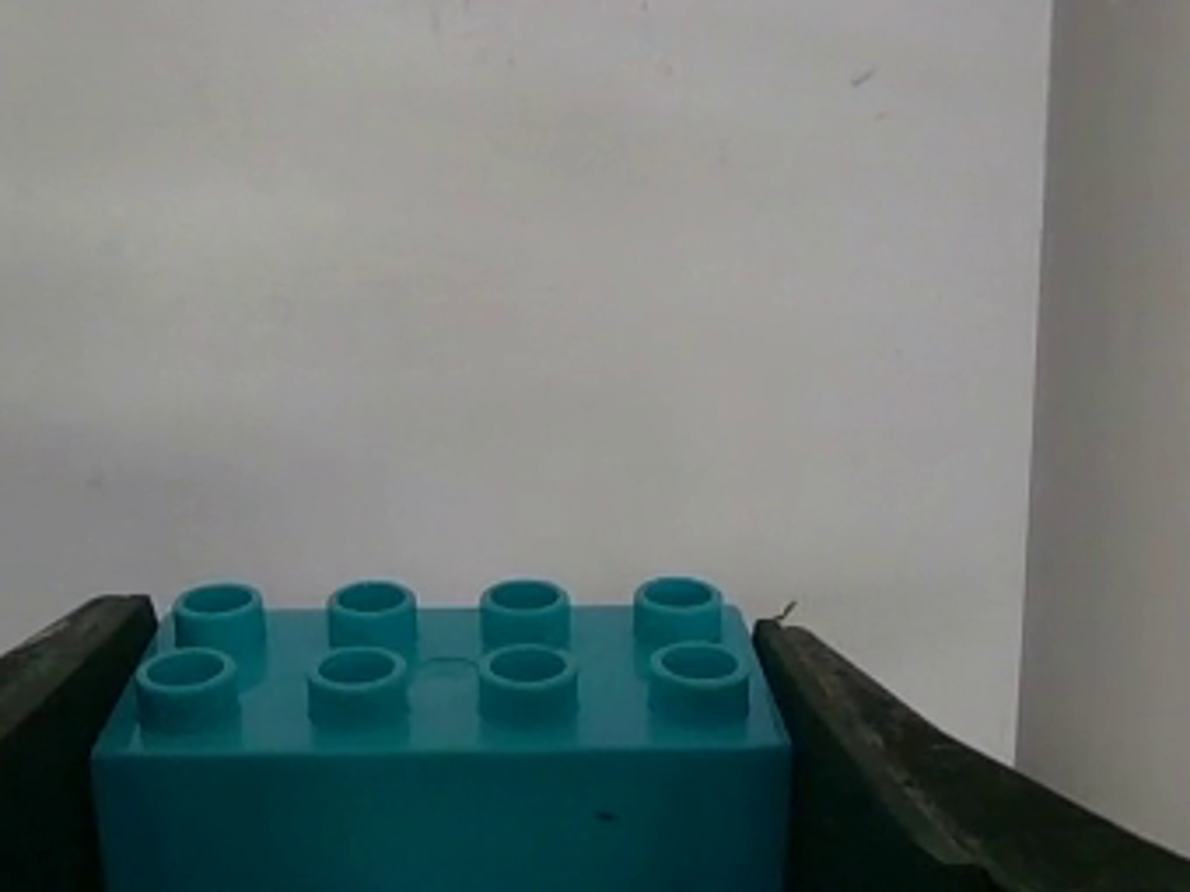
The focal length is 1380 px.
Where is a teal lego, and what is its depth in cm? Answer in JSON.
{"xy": [358, 760], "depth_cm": 12.1}
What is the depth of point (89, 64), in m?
0.339
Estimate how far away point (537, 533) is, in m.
0.439
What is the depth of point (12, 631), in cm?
34.1
